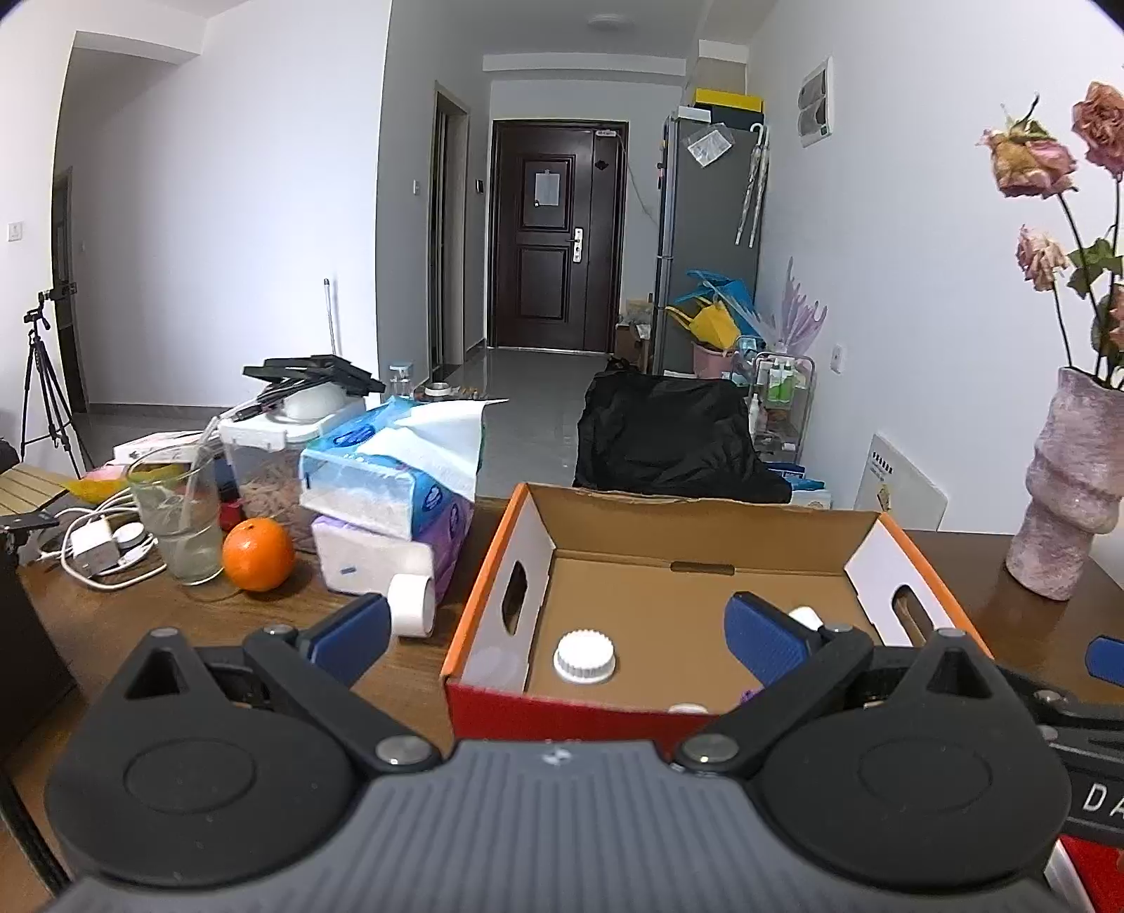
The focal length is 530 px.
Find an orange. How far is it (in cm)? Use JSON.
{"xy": [259, 556], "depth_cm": 36.9}
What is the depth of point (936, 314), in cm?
102.2
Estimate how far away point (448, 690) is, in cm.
23.8
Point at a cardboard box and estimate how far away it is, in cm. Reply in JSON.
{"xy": [645, 572], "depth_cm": 44.6}
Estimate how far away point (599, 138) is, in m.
3.897
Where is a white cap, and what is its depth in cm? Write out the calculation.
Location: (583, 657)
Endpoints: (553, 657), (615, 657)
Size in pixels = 615 - 553 = 62 px
Physical size ≈ 4.0 cm
Distance = focal length * physical size / size in pixels = 530 * 4.0 / 62 = 34.2 cm
